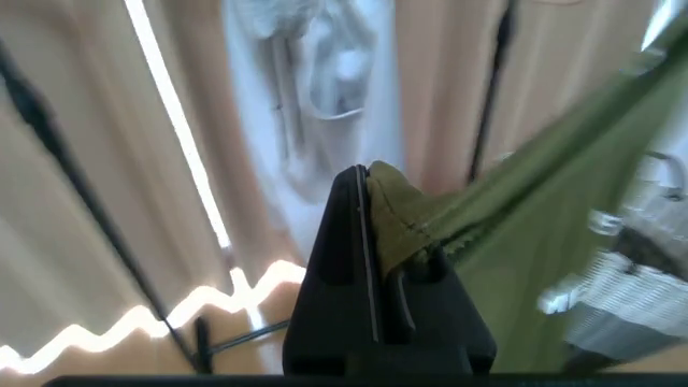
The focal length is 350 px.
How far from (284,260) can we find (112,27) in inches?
30.39

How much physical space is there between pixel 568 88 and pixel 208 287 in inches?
48.61

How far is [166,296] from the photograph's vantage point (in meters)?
1.03

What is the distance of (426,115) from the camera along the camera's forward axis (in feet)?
2.97

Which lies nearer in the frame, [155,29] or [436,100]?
[155,29]

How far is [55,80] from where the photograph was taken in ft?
1.99

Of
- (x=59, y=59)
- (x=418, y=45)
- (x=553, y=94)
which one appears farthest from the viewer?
(x=553, y=94)

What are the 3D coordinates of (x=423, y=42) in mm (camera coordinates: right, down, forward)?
(184, -335, 783)

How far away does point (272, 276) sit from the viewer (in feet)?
3.81

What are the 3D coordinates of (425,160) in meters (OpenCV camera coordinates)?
(0.241, -0.090, 1.004)

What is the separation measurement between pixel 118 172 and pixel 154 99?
182 millimetres

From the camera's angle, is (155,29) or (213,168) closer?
(155,29)

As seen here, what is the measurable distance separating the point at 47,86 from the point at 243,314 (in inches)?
29.41

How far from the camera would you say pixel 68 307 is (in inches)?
37.76

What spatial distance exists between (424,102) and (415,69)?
0.312ft

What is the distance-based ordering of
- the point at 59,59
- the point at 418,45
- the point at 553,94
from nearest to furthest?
the point at 59,59 → the point at 418,45 → the point at 553,94

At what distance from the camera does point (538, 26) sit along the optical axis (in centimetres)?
86.0

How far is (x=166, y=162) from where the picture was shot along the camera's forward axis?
2.597 ft

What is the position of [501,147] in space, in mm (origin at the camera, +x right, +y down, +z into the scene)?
(498, -138, 1083)

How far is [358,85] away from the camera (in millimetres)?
412

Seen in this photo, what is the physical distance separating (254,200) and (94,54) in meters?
0.47

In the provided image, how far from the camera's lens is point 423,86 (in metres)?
0.85
